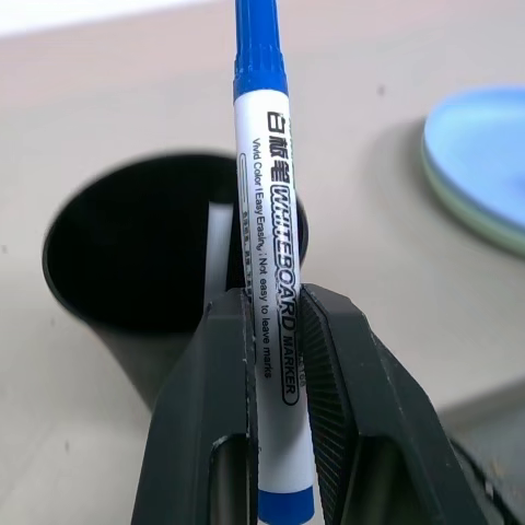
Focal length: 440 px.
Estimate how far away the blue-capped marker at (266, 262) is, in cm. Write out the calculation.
True size: about 1.3 cm
Edges: (244, 264), (299, 260)
Size in the image = sqrt((299 - 244)^2 + (264 - 260)^2) = 55 px
Depth = focal length * true size / size in the image = 440 * 1.3 / 55 = 10.4 cm
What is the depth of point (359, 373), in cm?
6.6
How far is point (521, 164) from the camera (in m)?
0.310
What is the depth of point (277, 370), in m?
0.097
